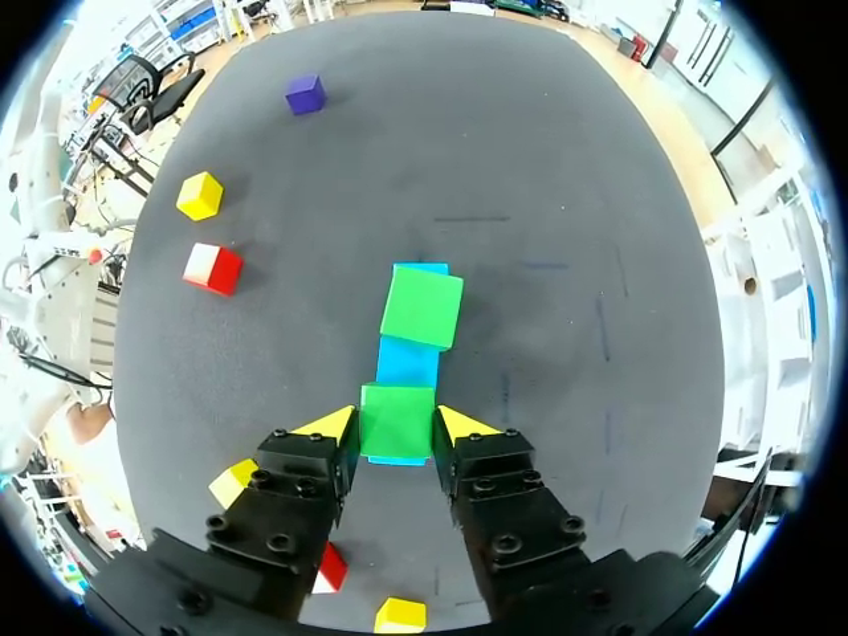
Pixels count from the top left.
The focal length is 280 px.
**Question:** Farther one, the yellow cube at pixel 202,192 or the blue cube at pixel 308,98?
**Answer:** the blue cube

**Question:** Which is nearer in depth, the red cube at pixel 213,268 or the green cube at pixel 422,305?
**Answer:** the green cube

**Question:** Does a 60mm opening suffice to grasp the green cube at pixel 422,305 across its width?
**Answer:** yes

